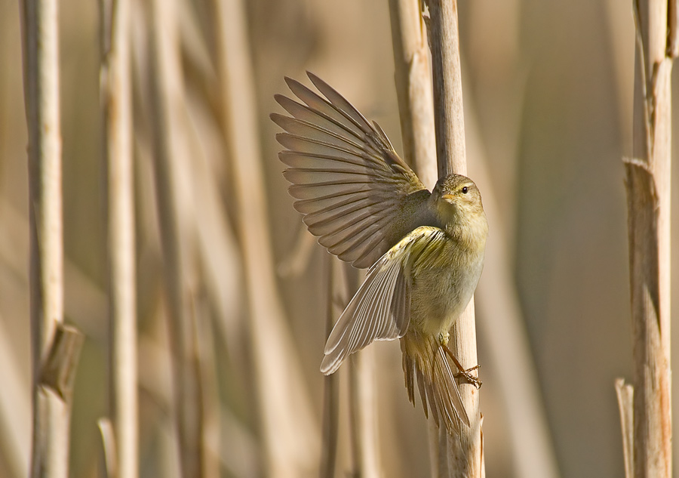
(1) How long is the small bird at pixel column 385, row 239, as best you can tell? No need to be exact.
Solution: Roughly 0.15 meters
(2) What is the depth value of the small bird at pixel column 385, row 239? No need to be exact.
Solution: Roughly 0.42 meters
